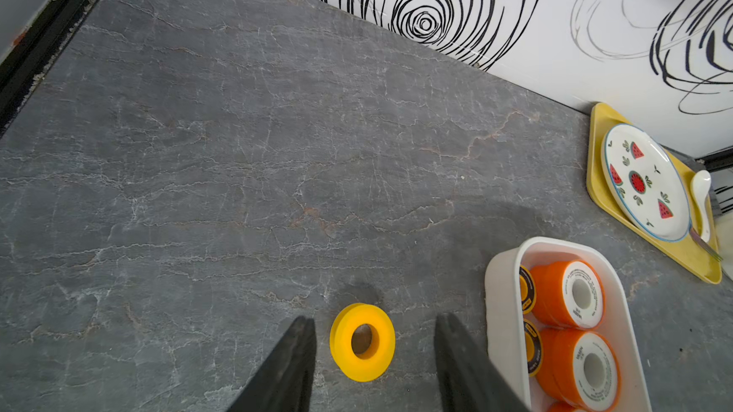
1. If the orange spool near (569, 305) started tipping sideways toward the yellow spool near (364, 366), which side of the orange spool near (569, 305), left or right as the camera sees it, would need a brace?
Left.
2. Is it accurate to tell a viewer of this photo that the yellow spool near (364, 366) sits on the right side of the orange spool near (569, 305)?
No.
